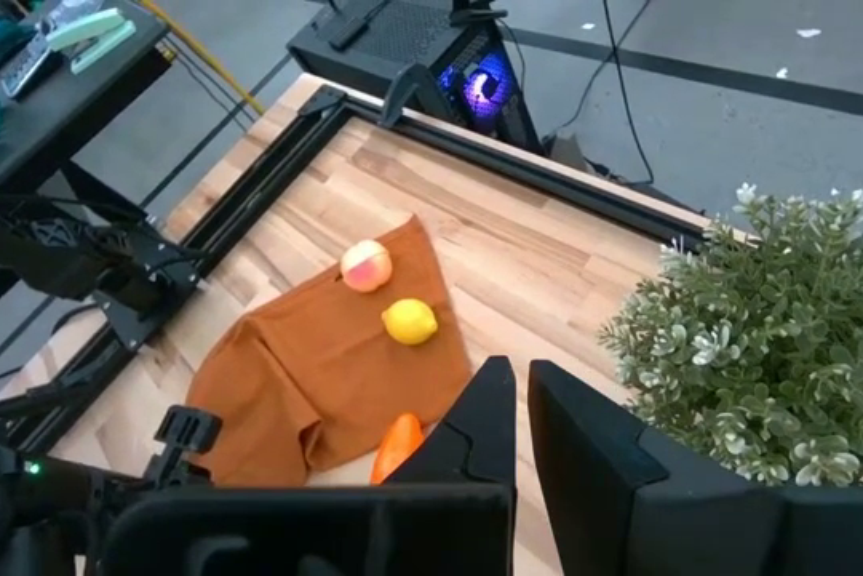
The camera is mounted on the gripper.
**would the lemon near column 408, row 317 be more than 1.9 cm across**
yes

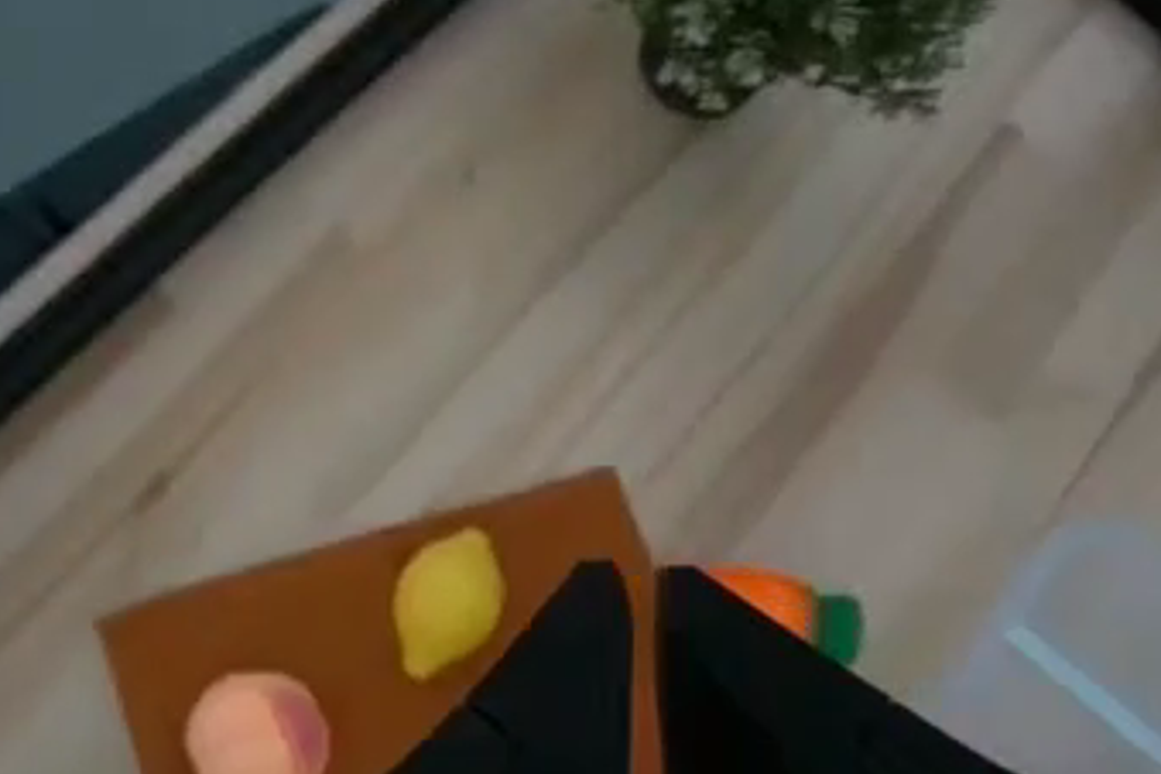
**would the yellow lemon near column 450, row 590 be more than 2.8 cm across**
yes

